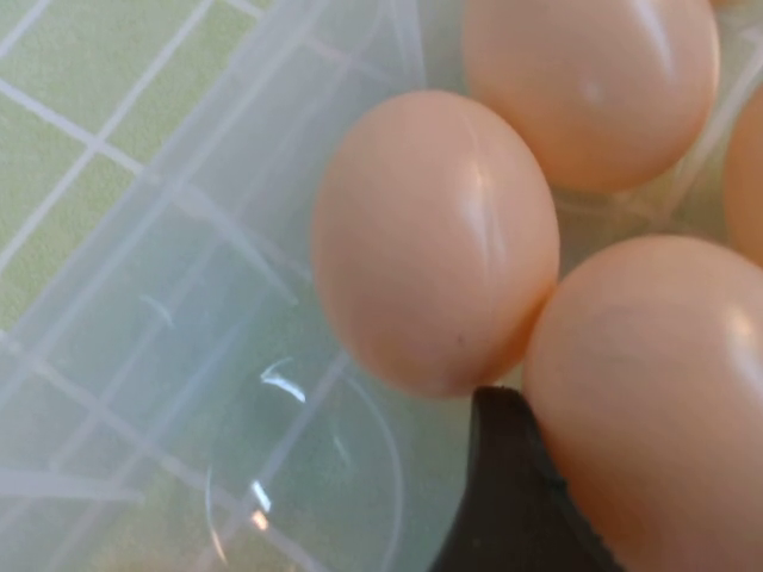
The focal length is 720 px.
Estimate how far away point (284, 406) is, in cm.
15.2
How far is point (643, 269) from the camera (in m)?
0.101
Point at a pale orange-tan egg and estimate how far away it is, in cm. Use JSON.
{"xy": [435, 238], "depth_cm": 10.7}
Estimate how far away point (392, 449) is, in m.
0.147
